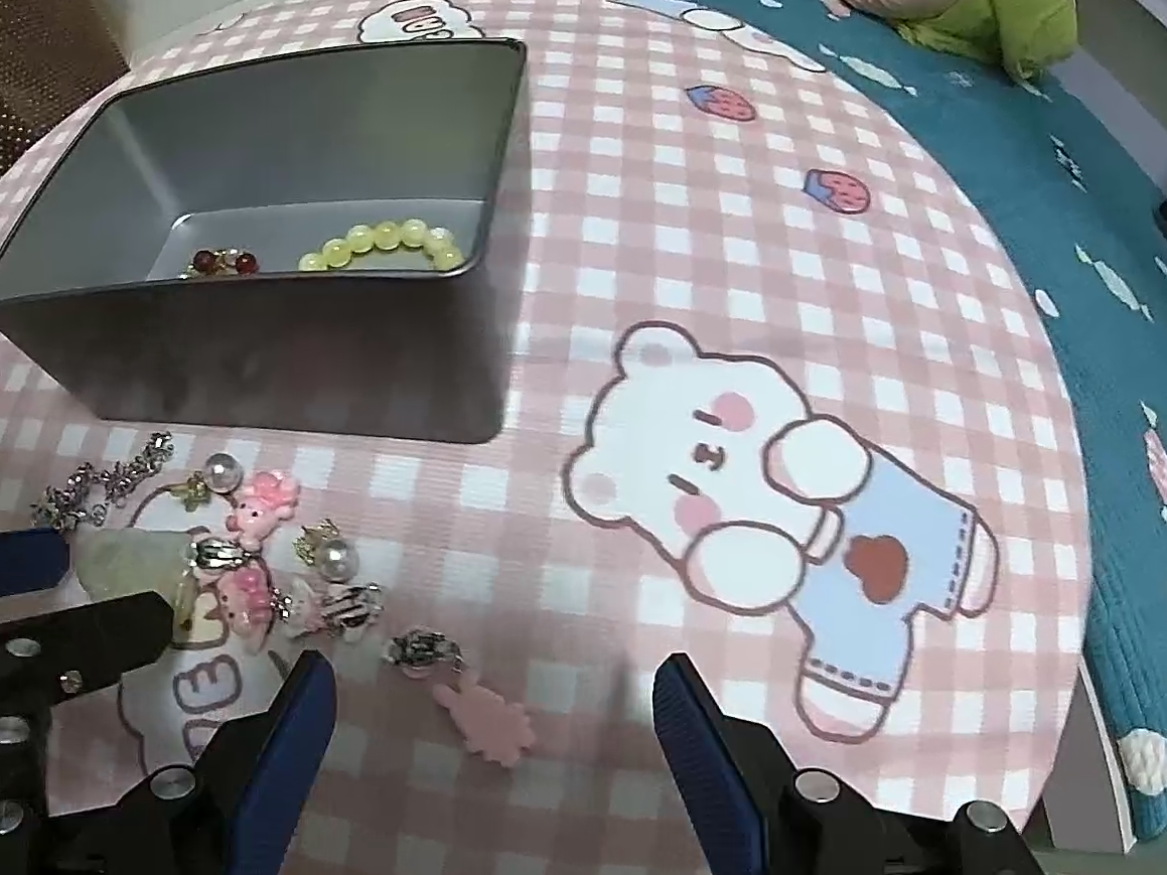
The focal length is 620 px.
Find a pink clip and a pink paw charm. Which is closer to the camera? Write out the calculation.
Pink clip: at (267, 498), depth ~ 16.4 cm
Pink paw charm: at (495, 730), depth ~ 14.2 cm
Comparison: 14.2 < 16.4
Answer: pink paw charm
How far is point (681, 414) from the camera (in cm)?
16.7
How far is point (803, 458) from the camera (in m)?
0.160
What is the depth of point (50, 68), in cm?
47.9
